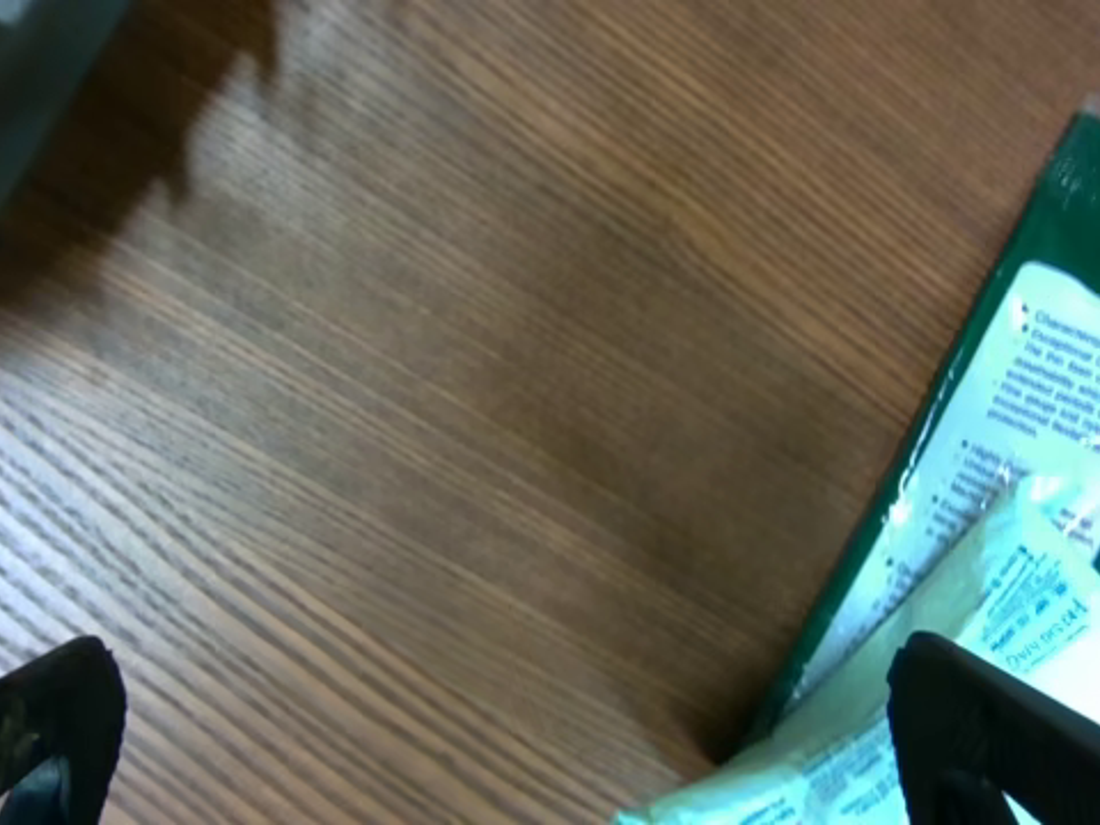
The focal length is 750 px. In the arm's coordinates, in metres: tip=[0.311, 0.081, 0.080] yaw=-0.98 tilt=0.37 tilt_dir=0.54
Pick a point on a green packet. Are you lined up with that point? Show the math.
Green packet: pixel (1087, 388)
Where the gripper would land: (499, 520)
Gap right in the picture ≈ 0.139 m
Gap up in the picture ≈ 0.035 m
Picture right, in the arm's axes = (cos(yaw), sin(yaw)) = (cos(-0.98), sin(-0.98)) = (0.557, -0.830)
Picture up, in the arm's axes = (-sin(yaw), cos(yaw)) = (0.830, 0.557)
Move = gap right × picture right + gap up × picture up = 0.139 × (0.557, -0.830) + 0.035 × (0.830, 0.557) = (0.106, -0.096) m
New position = tip + move = (0.311, 0.081) + (0.106, -0.096) = (0.417, -0.015) m
Length of the move = √(0.106² + (-0.096)²) = 0.143 m
Lined up (within 0.02 m)? 0.143 ≥ 0.02, so no
